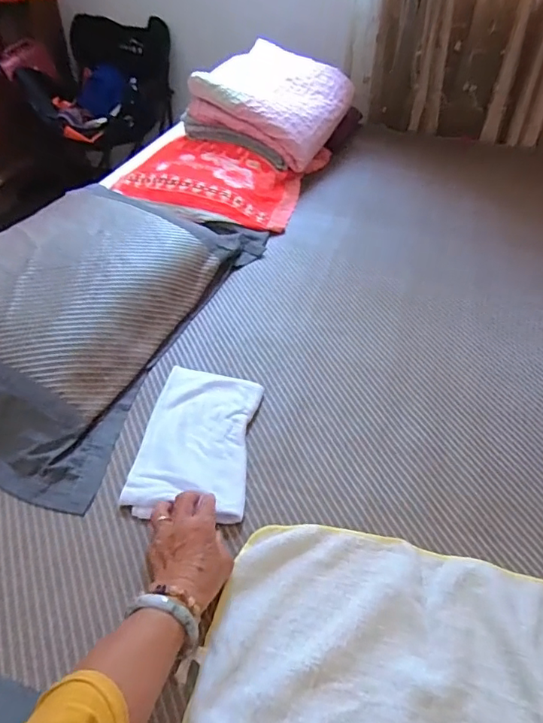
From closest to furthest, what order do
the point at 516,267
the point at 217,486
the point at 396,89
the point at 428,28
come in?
the point at 217,486
the point at 516,267
the point at 428,28
the point at 396,89

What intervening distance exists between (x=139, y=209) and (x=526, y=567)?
87.8 cm

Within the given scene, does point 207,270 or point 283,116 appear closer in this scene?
point 207,270

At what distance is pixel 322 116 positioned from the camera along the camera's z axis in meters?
1.392

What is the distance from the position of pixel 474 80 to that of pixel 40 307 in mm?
1493

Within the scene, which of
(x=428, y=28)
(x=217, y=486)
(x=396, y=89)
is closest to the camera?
(x=217, y=486)

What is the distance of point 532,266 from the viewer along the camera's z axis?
1.112 meters

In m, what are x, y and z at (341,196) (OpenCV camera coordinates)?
(0.186, -0.442, 1.321)

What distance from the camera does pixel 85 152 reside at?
2115 mm

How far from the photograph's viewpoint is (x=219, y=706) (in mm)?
466

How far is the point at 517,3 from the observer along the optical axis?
4.562ft

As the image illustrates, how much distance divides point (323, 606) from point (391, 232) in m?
0.884

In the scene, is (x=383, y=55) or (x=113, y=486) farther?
(x=383, y=55)

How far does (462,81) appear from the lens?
1.551 metres

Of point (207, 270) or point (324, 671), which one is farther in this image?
point (207, 270)

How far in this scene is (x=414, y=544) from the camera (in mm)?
611

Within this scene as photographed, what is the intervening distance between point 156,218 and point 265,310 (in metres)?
0.278

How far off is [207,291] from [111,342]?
0.243 m

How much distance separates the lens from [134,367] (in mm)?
779

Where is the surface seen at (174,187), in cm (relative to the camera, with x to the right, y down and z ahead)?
(-22.9, -41.0, 116.3)

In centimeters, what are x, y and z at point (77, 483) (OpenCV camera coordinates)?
(-25.3, 15.9, 64.4)

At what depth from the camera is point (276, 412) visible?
30.00 inches

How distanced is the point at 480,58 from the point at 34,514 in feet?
5.560
